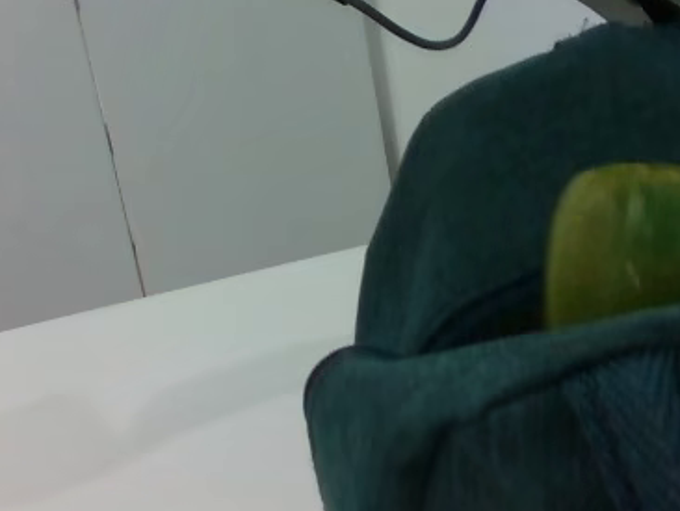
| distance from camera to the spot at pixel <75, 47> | 158 centimeters |
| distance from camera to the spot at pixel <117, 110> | 162 centimeters |
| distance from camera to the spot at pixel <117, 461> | 53 centimeters |
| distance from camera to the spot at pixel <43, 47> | 157 centimeters |
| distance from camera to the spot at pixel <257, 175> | 170 centimeters |
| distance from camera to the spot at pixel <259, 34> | 162 centimeters |
